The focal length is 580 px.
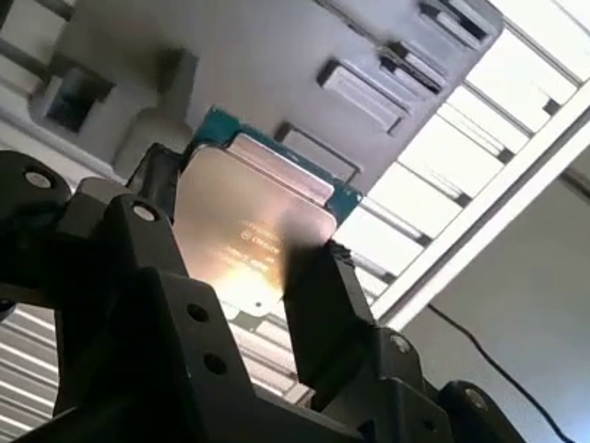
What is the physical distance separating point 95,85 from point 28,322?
207 mm

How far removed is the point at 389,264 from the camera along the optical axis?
0.442 metres

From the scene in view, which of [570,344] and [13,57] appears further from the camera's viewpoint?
[570,344]

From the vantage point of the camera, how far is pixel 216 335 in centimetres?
8.2

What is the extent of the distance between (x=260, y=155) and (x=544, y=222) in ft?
4.762

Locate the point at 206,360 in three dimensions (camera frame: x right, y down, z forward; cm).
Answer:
(-1.2, 1.9, 7.8)

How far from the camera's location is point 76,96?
33.0 centimetres

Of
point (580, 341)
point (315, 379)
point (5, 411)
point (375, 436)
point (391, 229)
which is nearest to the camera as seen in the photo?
point (375, 436)

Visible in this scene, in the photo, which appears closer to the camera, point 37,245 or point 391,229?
point 37,245

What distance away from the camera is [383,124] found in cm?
37.2

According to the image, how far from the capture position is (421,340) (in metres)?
1.606

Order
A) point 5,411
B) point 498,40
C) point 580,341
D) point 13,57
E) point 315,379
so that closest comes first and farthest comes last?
point 315,379, point 13,57, point 498,40, point 5,411, point 580,341

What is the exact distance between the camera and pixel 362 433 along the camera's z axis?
9.4 cm

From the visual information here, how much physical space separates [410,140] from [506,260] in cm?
121.3

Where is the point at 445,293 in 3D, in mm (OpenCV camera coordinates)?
(383, 188, 1535)

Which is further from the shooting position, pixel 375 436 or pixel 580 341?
pixel 580 341

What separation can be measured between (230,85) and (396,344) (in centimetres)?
26.5

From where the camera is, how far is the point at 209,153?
5.27 inches

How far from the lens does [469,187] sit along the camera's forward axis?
1.371 feet

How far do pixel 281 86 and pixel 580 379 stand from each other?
5.646 ft

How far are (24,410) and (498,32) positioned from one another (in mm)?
461

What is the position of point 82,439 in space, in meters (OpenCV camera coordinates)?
(-0.026, 0.027, 0.067)

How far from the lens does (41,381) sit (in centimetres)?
46.0
